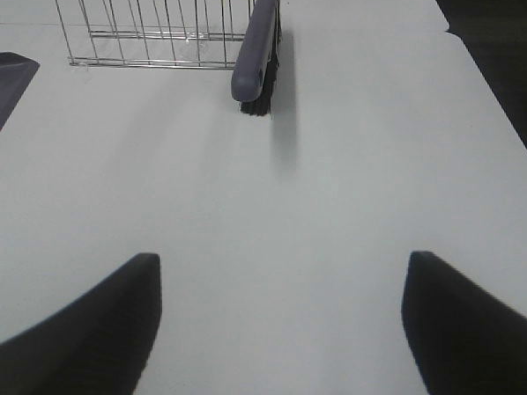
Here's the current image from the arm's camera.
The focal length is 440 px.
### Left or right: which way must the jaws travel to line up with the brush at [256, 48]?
For the brush at [256, 48], it's left.

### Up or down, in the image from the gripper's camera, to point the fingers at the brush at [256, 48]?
I'd say up.

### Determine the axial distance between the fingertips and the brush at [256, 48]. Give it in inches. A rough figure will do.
About 14 in, forward only.

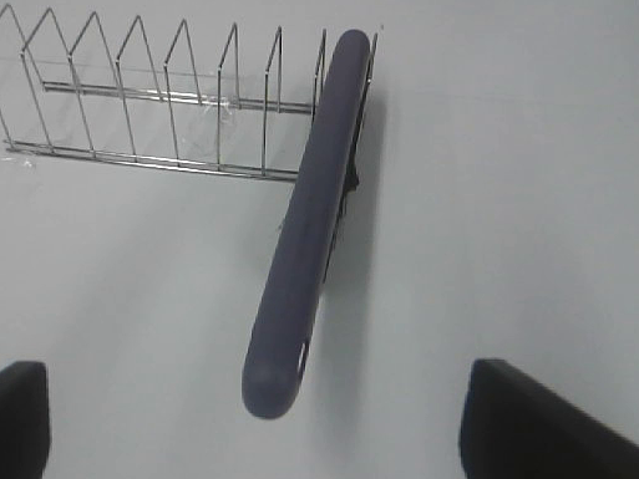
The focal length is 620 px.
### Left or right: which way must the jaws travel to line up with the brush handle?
For the brush handle, it's right.

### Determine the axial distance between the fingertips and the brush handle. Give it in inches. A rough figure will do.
About 8 in, forward only.

